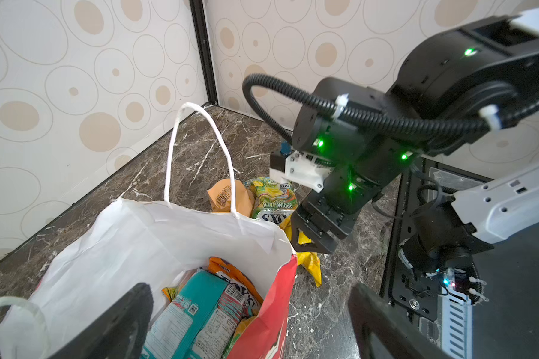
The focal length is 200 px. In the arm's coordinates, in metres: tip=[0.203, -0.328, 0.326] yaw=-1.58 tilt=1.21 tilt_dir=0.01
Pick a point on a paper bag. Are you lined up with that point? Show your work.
Paper bag: at (139, 243)
Where the gripper would land if lowered vertically: (253, 323)
Gap right in the image ≈ -0.155 m
Gap up in the image ≈ 0.102 m
Image right, in the arm's axes = (cos(yaw), sin(yaw)) = (cos(-1.58), sin(-1.58)) = (-0.009, -1.000)
Image up, in the arm's axes = (-sin(yaw), cos(yaw)) = (1.000, -0.009)
Move = gap right × image right + gap up × image up = -0.155 × (-0.009, -1.000) + 0.102 × (1.000, -0.009) = (0.103, 0.154) m
New position = tip + move = (0.203, -0.328) + (0.103, 0.154) = (0.306, -0.174) m
Length of the move = √(0.103² + 0.154²) = 0.185 m
Lined up (within 0.02 m)? 0.185 ≥ 0.02, so no
